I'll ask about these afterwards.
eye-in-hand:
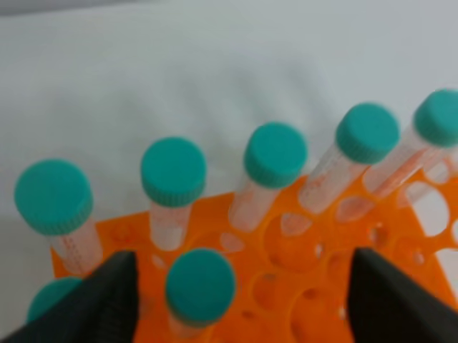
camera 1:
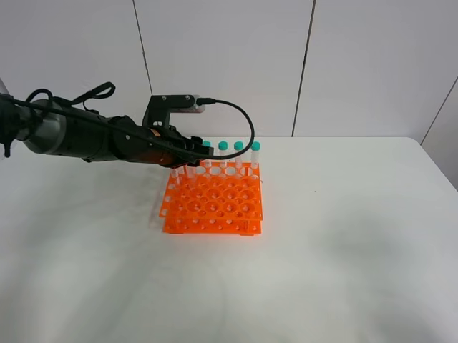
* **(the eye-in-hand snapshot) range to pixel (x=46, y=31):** 30.4 centimeters
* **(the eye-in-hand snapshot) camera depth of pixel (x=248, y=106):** 29.3 centimeters
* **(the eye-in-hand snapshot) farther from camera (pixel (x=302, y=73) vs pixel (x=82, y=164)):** Pixel (x=302, y=73)
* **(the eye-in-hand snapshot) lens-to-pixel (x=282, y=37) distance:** 32.6 centimeters
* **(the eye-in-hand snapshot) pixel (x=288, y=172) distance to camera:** 14.0 centimeters
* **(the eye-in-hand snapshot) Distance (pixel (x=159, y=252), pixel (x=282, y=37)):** 20.9 centimeters
